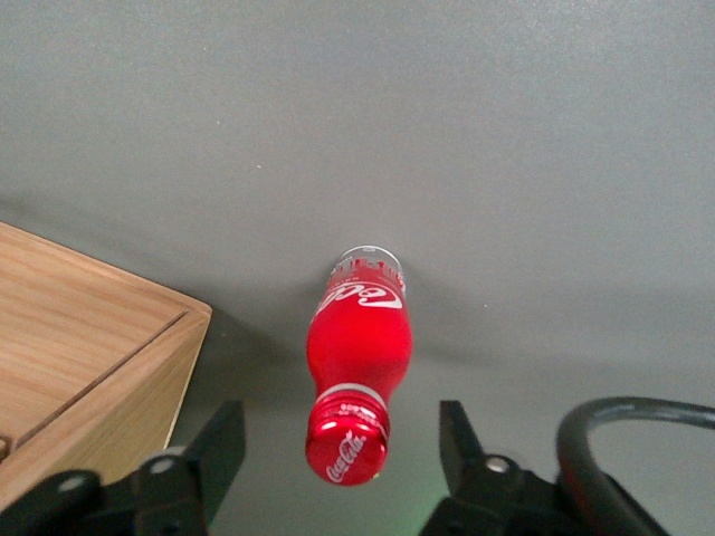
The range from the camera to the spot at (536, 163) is 0.292 meters.
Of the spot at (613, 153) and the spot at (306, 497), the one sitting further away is the spot at (306, 497).
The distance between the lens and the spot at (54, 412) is 0.178 meters.
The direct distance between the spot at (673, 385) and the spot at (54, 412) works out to 0.409 meters.
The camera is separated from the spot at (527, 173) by 0.294 meters.
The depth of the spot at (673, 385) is 0.338 meters.
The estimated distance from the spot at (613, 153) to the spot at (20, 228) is 0.422 meters.
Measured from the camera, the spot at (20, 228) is 0.310 meters away.
